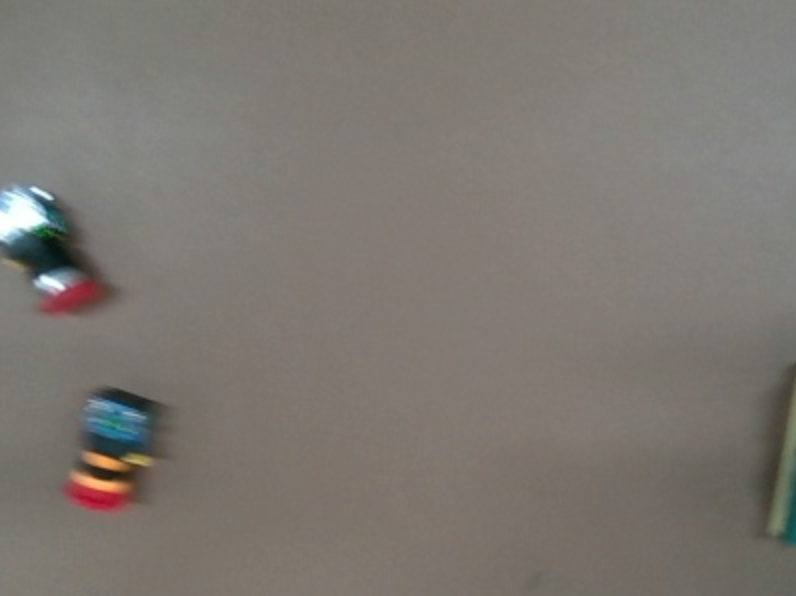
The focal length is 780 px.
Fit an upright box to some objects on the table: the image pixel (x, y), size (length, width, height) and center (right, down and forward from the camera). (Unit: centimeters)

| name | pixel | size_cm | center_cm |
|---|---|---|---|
| small toy figure | [119, 425] | [7.8, 4.4, 3.1] | [-18.5, 9.8, 50.7] |

